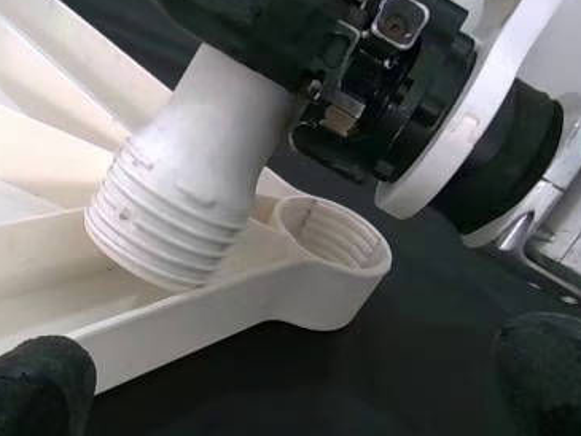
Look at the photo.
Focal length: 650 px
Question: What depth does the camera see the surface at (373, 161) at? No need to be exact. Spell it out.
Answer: One hundred eighty-seven millimetres.

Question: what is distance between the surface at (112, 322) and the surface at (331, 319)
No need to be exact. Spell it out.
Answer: One hundred three millimetres.

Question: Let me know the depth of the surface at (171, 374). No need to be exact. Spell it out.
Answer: One hundred ninety-three millimetres.

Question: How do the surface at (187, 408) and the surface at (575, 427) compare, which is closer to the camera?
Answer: The surface at (575, 427).

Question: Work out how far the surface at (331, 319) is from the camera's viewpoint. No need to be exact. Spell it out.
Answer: Two hundred forty-six millimetres.

